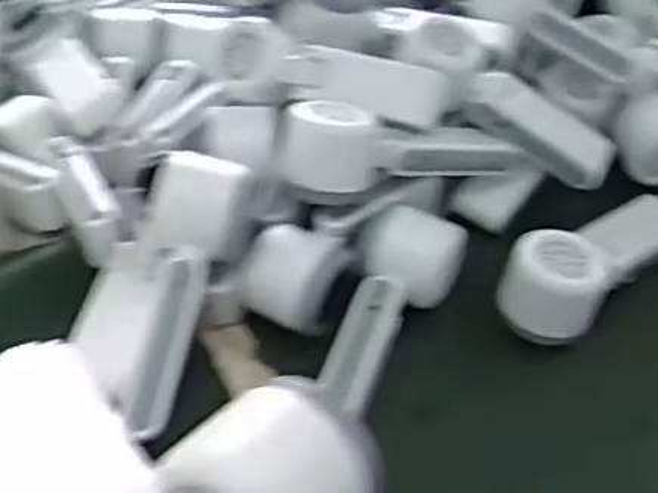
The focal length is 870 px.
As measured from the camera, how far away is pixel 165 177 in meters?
0.508

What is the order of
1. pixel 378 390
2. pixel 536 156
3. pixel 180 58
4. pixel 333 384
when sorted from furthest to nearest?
1. pixel 180 58
2. pixel 536 156
3. pixel 378 390
4. pixel 333 384

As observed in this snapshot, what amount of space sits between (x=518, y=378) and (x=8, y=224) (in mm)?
344

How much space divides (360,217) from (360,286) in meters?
0.053

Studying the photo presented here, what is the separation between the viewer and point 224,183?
50.3cm

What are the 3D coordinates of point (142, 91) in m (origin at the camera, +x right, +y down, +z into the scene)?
(-0.138, -0.115, 0.653)

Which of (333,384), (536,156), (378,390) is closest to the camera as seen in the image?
(333,384)

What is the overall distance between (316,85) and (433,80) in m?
0.082

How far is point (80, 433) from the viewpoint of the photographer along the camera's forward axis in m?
0.471

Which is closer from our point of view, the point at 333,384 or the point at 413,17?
the point at 333,384

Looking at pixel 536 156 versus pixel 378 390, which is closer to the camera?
pixel 378 390

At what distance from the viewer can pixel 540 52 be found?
685mm

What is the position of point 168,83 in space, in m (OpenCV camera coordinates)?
(-0.120, -0.122, 0.659)

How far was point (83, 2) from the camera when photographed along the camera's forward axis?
2.428 feet

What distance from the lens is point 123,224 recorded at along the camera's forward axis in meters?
0.571

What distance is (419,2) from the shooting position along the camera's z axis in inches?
28.25

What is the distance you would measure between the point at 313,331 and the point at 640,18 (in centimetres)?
41.4

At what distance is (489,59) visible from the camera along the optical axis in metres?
0.619

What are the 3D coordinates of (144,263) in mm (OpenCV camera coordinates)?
(-114, 11, 546)

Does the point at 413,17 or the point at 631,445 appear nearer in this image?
the point at 631,445

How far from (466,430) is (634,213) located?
195 mm

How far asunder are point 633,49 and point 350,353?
1.137 ft

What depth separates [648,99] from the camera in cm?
63.7
